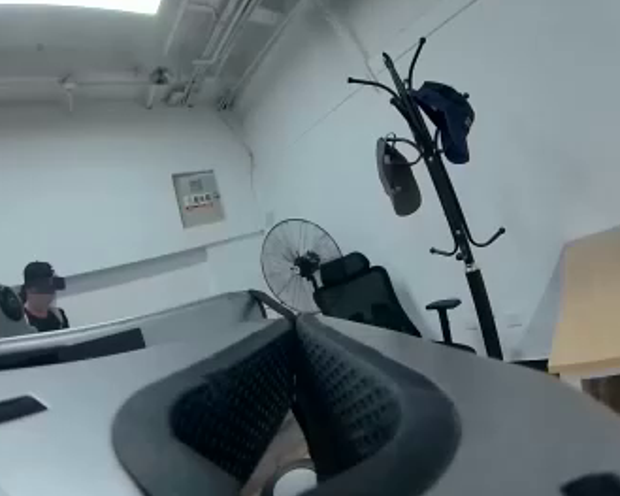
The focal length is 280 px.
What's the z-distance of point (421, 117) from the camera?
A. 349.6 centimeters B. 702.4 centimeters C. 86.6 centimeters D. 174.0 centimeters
C.
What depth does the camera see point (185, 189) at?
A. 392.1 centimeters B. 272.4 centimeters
B.
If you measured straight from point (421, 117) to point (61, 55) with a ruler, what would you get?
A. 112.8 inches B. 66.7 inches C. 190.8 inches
A.
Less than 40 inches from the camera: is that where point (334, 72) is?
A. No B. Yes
A.
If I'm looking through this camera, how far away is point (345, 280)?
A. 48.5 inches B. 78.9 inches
B.
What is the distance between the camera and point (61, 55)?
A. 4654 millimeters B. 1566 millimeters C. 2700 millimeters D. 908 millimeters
B.
